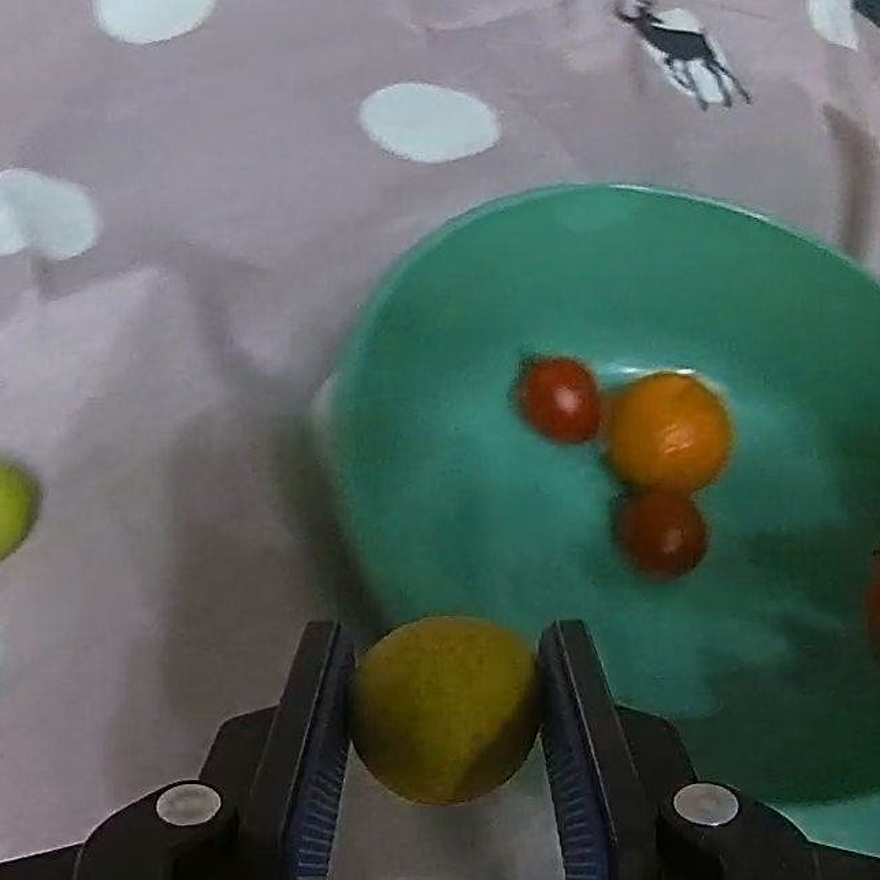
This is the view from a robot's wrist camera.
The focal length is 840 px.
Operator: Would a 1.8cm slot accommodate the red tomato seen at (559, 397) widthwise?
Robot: no
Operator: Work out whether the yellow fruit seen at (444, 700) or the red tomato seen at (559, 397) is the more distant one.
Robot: the red tomato
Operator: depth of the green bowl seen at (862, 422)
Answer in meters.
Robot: 0.278m
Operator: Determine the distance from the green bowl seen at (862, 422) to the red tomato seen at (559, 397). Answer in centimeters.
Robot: 11.2cm
